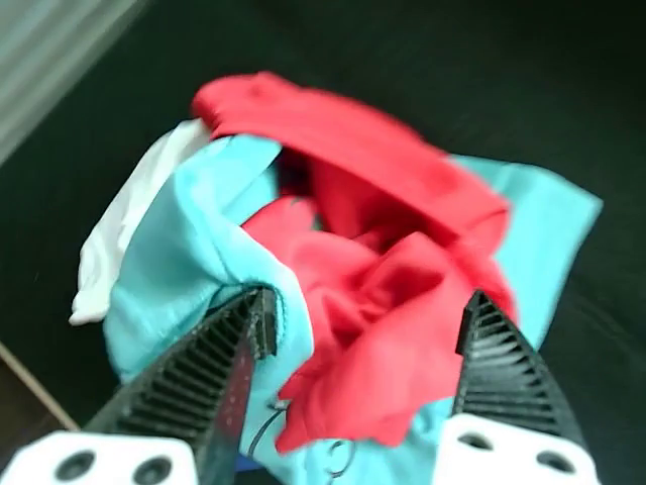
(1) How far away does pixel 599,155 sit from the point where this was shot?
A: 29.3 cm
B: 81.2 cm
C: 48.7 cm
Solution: A
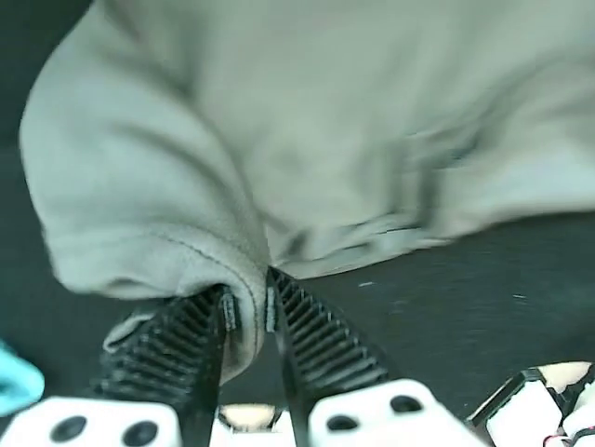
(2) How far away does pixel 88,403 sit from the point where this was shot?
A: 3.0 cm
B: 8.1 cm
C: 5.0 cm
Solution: B
